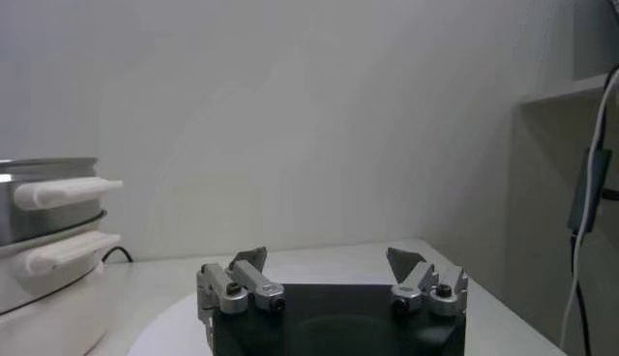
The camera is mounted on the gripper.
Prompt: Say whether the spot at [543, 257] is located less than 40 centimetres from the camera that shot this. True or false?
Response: false

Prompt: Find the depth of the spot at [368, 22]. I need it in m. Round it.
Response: 0.63

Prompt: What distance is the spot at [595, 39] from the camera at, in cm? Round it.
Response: 64

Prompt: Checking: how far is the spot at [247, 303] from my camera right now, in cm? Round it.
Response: 14

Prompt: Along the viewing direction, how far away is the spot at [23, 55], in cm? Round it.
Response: 64

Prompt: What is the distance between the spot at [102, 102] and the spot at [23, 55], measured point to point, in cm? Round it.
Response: 18

